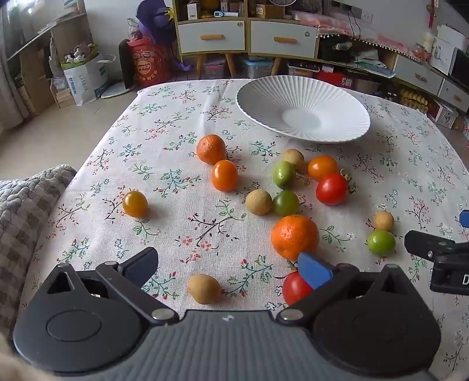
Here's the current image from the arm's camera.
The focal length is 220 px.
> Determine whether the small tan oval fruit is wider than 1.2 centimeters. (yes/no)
yes
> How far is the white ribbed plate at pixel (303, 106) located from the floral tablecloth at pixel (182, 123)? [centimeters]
~20.7 centimeters
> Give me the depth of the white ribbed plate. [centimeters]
About 33.6 centimeters.
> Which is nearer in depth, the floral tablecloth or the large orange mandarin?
The large orange mandarin is nearer the lens.
